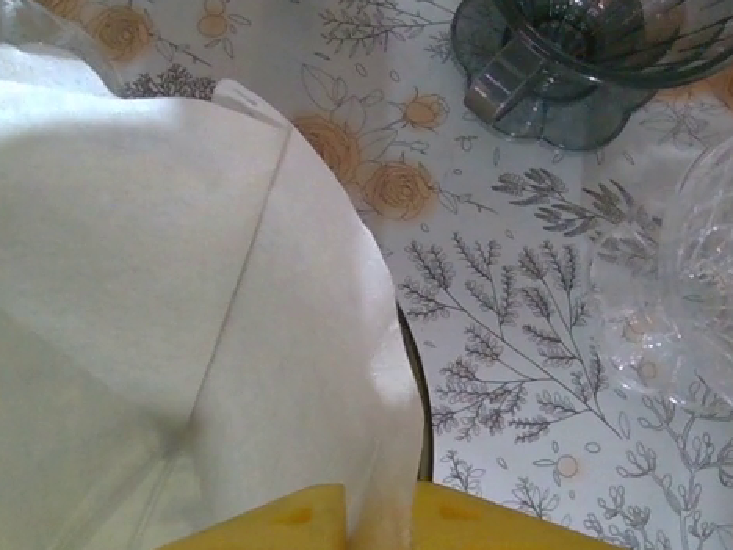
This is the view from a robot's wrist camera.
1. Which is farther out, the spot at pixel (126, 63) or the spot at pixel (46, 235)?
spot at pixel (126, 63)
2. please estimate depth for the spot at pixel (227, 8)
(in cm)
28
3. is the camera less than 10 centimeters away from the spot at pixel (234, 43)
Yes or no?
No
4. Can you tell how far the spot at pixel (619, 514) is from the camera? (in cm)
26
5. What's the range from the camera to the spot at pixel (725, 133)? (in cm)
28
